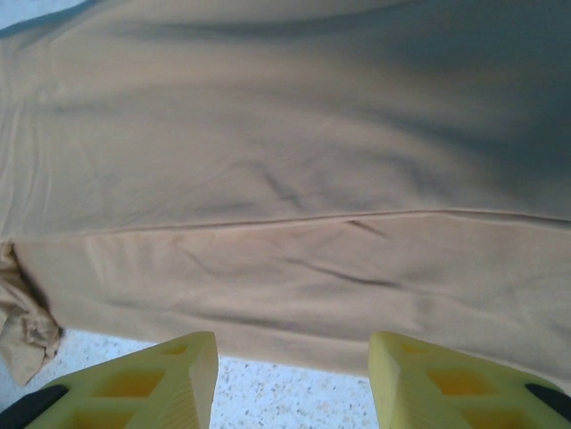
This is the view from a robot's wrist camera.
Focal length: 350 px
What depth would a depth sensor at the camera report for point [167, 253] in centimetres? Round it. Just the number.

21

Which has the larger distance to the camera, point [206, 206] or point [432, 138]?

point [206, 206]

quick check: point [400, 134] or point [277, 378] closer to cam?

point [400, 134]

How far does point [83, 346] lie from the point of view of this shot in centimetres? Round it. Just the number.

29

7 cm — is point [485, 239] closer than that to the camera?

no

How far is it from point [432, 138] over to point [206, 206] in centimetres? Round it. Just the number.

12

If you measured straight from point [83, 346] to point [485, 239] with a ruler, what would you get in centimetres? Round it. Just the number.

31

